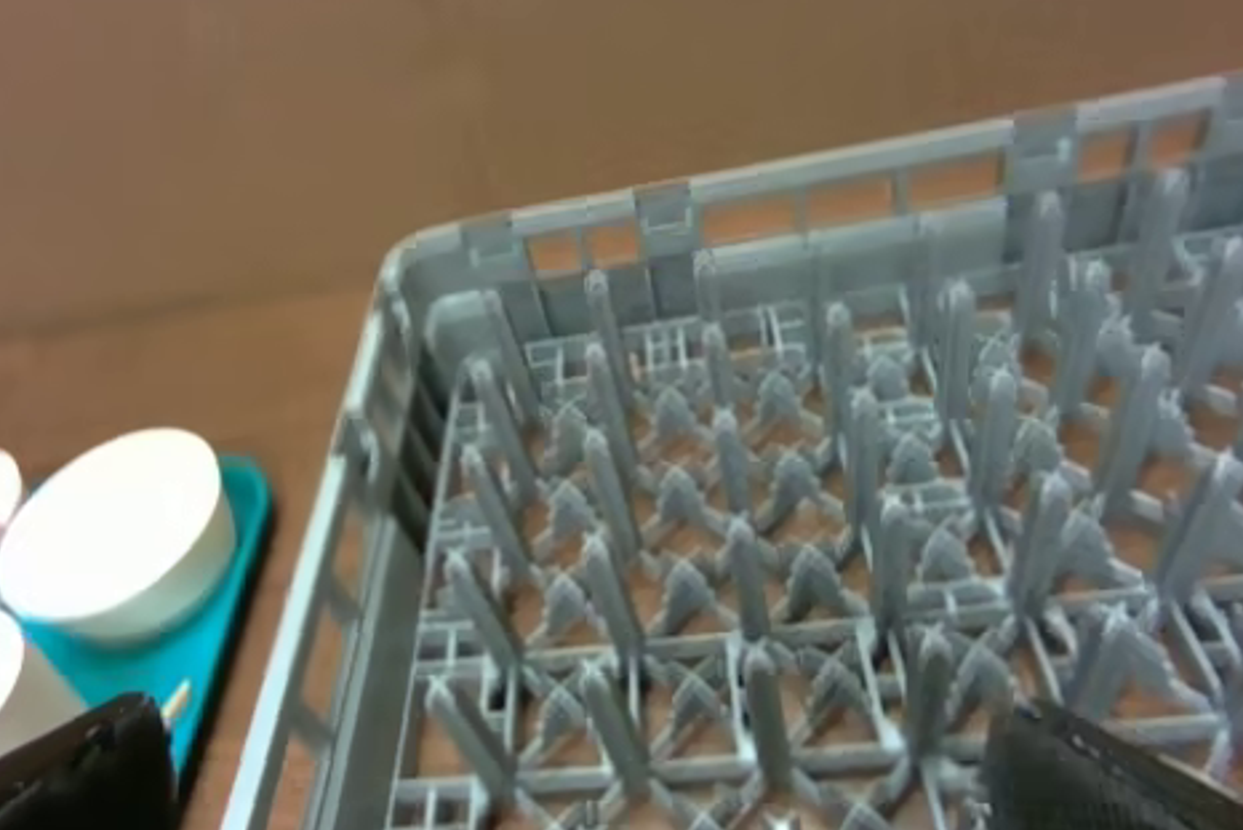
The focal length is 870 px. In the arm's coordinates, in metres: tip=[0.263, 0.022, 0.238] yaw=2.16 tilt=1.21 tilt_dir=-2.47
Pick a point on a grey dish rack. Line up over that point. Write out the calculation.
Grey dish rack: at (862, 441)
Spot straight below the gripper: below the picture
Error right in the picture ≈ 0.073 m
Error up in the picture ≈ 0.195 m
Picture right, in the arm's axes = (cos(yaw), sin(yaw)) = (cos(2.16), sin(2.16)) = (-0.556, 0.831)
Picture up, in the arm's axes = (-sin(yaw), cos(yaw)) = (-0.831, -0.556)
Move = error right × picture right + error up × picture up = 0.073 × (-0.556, 0.831) + 0.195 × (-0.831, -0.556) = (-0.203, -0.048) m
Goal = tip + move = (0.263, 0.022) + (-0.203, -0.048) = (0.060, -0.026) m
Length of the move = √((-0.203)² + (-0.048)²) = 0.209 m
Lined up before moving (within 0.02 m)? 0.209 ≥ 0.02, so no
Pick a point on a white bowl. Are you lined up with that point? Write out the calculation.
White bowl: at (121, 535)
Spot straight below the gripper: below the picture
Error right in the picture ≈ -0.289 m
Error up in the picture ≈ 0.224 m
Picture right, in the arm's axes = (cos(yaw), sin(yaw)) = (cos(2.16), sin(2.16)) = (-0.556, 0.831)
Picture up, in the arm's axes = (-sin(yaw), cos(yaw)) = (-0.831, -0.556)
Move = error right × picture right + error up × picture up = -0.289 × (-0.556, 0.831) + 0.224 × (-0.831, -0.556) = (-0.025, -0.365) m
Goal = tip + move = (0.263, 0.022) + (-0.025, -0.365) = (0.238, -0.343) m
Length of the move = √((-0.025)² + (-0.365)²) = 0.366 m
Lined up (within 0.02 m)? 0.366 ≥ 0.02, so no
